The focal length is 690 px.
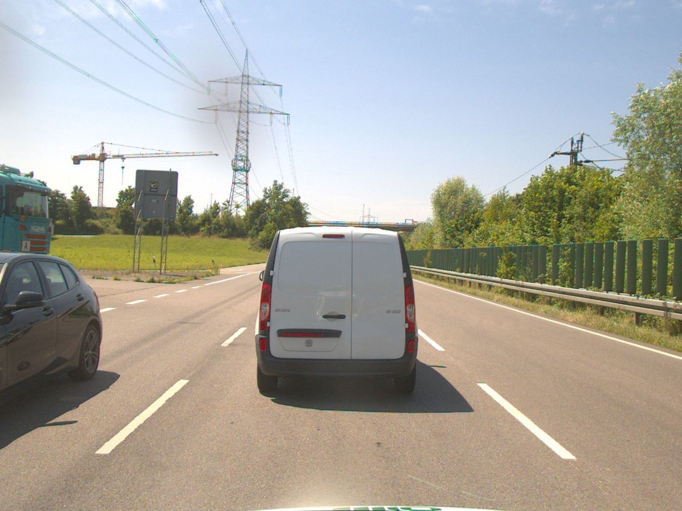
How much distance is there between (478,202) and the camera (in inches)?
2115

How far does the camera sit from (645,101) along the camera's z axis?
761 inches

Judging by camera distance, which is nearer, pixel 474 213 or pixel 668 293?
pixel 668 293

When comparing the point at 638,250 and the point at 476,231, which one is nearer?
the point at 638,250

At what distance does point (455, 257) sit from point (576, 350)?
2645 centimetres

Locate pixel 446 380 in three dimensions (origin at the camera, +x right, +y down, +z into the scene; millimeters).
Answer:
(1300, 1459, 8437)

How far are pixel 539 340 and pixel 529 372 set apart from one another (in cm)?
383

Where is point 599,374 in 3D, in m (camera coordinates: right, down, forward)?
(3.37, 1.49, 8.94)

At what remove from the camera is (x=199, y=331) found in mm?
13108

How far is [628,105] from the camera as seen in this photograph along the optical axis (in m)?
20.2

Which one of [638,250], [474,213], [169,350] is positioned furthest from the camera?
[474,213]

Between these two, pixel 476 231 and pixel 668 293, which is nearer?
pixel 668 293

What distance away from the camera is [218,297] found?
23256 millimetres

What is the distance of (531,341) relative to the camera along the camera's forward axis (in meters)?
12.5

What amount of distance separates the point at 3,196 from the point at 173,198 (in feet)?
63.6

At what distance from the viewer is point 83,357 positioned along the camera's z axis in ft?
26.0

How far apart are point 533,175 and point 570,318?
15205 mm

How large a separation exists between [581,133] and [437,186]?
12.4 metres

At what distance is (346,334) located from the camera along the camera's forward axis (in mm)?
6898

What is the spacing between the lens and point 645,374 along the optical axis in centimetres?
898

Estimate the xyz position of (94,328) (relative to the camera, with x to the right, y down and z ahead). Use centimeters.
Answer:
(-288, 81, 810)

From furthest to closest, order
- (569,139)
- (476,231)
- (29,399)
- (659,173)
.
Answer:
1. (569,139)
2. (476,231)
3. (659,173)
4. (29,399)

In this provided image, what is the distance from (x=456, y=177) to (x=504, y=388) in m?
46.8
